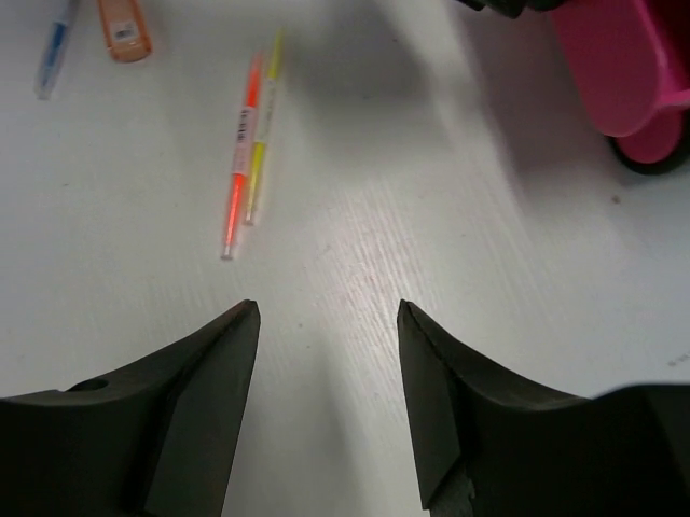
Query: What's the remaining forward stroke to the orange marker near (248, 117)?
Result: 17.3 cm.
Query: How far must the fingertips go to be at the blue pen?
Result: 28.2 cm.
Query: Checking alignment with the orange marker near (248, 117): does the arm go left or right?
Result: Left.
